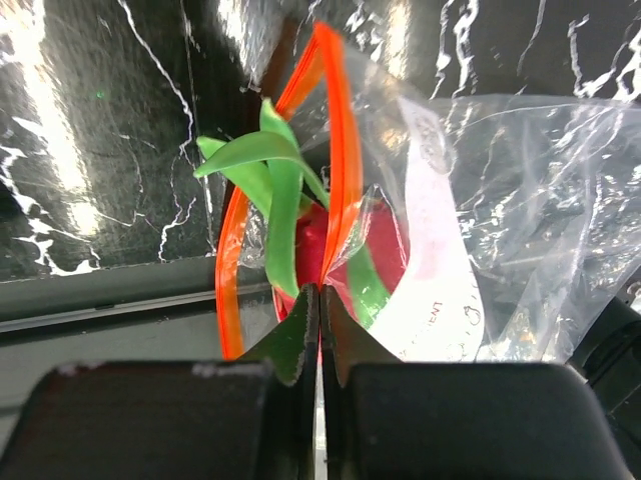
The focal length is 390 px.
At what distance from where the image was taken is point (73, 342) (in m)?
0.228

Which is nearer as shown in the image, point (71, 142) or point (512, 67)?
point (71, 142)

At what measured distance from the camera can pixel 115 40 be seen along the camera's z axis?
0.525ft

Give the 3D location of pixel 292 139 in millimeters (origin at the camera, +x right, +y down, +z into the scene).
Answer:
(-13, -45, 167)

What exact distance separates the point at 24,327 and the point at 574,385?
0.877 ft

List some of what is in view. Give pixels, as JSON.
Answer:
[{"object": "leafy food", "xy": [300, 240]}, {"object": "orange-red zipper", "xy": [336, 150]}]

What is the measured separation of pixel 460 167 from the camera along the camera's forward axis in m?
0.242

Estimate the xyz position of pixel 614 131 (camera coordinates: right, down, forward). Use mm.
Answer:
(194, -76, 260)

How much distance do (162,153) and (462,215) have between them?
18.4cm

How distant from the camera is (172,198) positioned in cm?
20.2

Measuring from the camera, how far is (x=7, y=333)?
0.710 ft

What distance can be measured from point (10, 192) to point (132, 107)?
0.227 feet

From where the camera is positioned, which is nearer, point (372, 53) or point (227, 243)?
point (372, 53)

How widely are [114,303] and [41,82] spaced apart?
12.3 cm

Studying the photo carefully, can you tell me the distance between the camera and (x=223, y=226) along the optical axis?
216 millimetres

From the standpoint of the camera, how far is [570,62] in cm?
22.7

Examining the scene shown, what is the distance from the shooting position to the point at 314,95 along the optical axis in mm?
193

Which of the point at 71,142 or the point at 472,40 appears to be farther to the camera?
the point at 472,40
